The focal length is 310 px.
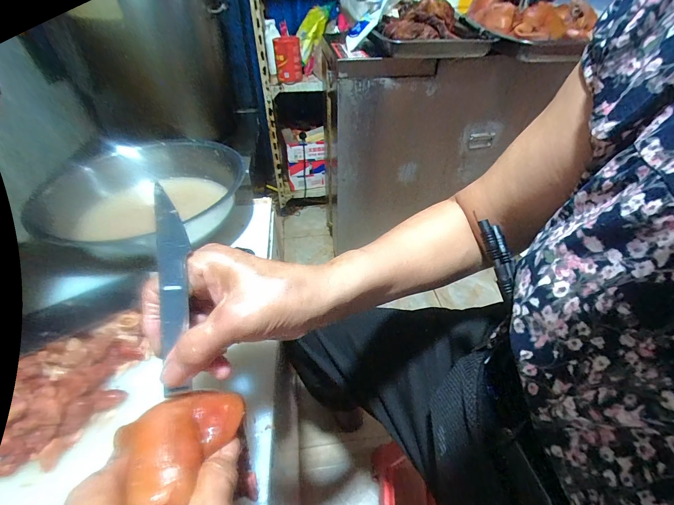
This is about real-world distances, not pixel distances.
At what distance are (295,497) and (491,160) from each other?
3.823ft

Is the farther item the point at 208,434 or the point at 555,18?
the point at 555,18

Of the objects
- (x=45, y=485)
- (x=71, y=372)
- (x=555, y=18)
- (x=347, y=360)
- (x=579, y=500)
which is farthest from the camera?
(x=555, y=18)

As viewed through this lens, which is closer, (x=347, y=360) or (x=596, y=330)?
(x=596, y=330)

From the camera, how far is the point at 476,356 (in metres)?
0.303

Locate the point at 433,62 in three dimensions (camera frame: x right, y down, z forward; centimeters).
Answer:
(25.5, -50.1, 82.2)

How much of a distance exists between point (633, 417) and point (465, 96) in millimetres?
982

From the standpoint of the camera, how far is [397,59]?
0.810 meters

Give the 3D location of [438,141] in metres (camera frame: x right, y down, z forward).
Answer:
(0.321, -0.354, 0.990)

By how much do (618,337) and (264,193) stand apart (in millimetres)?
1826

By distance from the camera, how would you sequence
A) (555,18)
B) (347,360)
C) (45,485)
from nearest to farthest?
(45,485) < (347,360) < (555,18)

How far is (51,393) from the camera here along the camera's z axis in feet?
0.881

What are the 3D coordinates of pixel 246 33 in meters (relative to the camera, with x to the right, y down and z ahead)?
(-0.334, -0.811, 1.154)

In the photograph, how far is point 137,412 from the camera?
27.6 cm

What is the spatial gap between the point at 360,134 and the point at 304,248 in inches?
25.79

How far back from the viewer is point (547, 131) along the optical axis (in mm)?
235

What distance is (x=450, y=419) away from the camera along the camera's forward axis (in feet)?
0.965

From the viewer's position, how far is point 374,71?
824 millimetres

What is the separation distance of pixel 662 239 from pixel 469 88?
3.026 ft

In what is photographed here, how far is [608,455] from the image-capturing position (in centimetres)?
15.5

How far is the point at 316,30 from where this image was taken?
1448 millimetres

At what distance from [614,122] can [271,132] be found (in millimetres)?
1372

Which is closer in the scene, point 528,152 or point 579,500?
point 579,500
